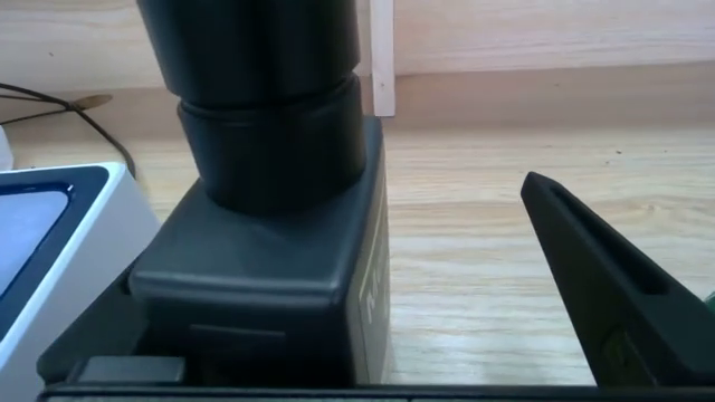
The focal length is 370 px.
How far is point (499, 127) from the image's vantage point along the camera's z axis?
284 millimetres

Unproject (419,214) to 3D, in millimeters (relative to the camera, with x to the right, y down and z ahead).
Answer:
(37, 7, 214)

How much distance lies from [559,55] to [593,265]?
1.148 feet

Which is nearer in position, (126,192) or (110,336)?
(110,336)

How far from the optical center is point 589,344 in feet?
0.29

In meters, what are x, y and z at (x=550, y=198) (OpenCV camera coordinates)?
(0.056, -0.001, 0.105)

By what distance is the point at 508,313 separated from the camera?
0.522 ft

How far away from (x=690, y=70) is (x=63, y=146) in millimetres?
586

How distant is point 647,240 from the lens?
186mm

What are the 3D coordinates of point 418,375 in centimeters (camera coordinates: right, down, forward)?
(2.4, 6.7, 14.2)

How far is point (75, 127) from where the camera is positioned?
36.2 centimetres

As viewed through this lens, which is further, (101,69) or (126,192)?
(101,69)

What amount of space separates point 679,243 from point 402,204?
143 millimetres

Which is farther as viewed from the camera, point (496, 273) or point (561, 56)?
point (561, 56)

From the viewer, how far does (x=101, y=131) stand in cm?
34.4

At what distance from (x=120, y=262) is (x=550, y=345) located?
0.569ft

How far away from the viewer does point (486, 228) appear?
20.1 centimetres

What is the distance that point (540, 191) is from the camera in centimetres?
11.0

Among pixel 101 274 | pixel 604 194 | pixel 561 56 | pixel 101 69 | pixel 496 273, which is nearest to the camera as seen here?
pixel 101 274

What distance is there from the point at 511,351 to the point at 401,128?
7.66 inches

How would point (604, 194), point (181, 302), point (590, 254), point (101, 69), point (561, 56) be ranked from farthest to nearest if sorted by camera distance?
point (101, 69) → point (561, 56) → point (604, 194) → point (590, 254) → point (181, 302)

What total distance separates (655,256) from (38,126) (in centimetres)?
52.5

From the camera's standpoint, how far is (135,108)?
0.39 metres
